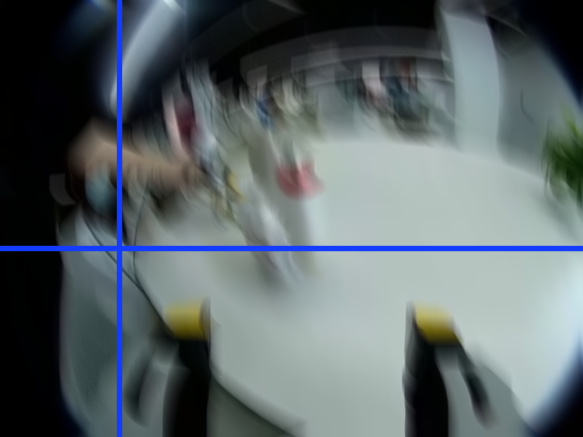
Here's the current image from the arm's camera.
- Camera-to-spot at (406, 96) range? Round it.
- Around 294 centimeters
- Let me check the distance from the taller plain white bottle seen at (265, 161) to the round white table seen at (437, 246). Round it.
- Around 28 centimeters
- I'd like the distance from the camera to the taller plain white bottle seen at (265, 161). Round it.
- Around 21 centimeters
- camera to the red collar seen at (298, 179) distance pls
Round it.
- Around 20 centimeters
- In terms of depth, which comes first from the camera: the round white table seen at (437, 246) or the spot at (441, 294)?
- The spot at (441, 294)
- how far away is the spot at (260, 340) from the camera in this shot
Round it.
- Around 19 centimeters
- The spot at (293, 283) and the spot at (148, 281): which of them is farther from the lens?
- The spot at (148, 281)
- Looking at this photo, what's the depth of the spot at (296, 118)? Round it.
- Around 238 centimeters
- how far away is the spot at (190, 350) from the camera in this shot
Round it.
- Around 6 centimeters
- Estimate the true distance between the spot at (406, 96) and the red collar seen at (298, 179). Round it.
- Around 444 centimeters
